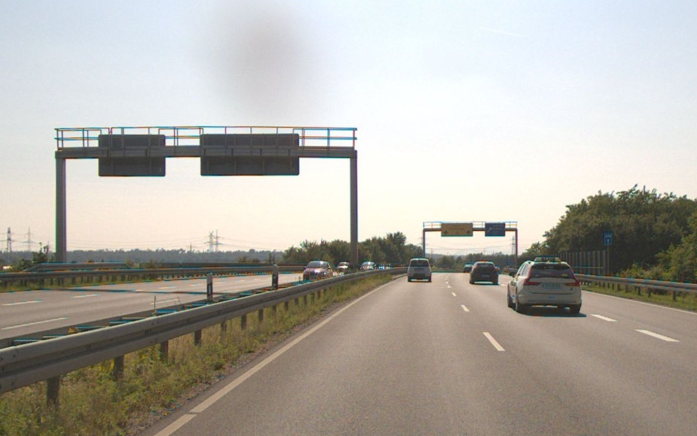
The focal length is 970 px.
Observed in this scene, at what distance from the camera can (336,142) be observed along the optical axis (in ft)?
170

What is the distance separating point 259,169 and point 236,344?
37.0 m

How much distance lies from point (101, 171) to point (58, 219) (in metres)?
3.25

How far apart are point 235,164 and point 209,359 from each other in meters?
39.8

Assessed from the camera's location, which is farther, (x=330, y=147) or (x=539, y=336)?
(x=330, y=147)

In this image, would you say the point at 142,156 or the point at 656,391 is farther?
the point at 142,156

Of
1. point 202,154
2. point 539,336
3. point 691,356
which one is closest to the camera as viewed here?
point 691,356

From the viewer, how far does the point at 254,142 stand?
172 feet

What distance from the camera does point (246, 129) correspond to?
51.6 metres

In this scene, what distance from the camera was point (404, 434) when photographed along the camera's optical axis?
27.8 feet

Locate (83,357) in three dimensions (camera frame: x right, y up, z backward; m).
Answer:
(-2.34, -1.19, -8.78)

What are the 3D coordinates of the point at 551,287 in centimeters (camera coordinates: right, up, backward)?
(563, -183, -2638)

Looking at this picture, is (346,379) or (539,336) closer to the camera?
(346,379)

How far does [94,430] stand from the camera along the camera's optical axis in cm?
852

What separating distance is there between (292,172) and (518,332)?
32.8 meters

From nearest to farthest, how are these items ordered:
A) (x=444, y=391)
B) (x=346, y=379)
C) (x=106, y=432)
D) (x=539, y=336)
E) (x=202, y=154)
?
(x=106, y=432), (x=444, y=391), (x=346, y=379), (x=539, y=336), (x=202, y=154)

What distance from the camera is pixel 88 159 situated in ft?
171

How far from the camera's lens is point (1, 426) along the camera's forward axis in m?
7.69

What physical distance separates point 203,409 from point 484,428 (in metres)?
2.93

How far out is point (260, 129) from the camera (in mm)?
51626

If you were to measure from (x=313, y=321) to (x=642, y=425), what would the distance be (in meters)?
15.5

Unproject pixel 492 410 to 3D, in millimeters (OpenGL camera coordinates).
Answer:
(1475, -1891, -9807)

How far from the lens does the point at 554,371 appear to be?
1335 centimetres
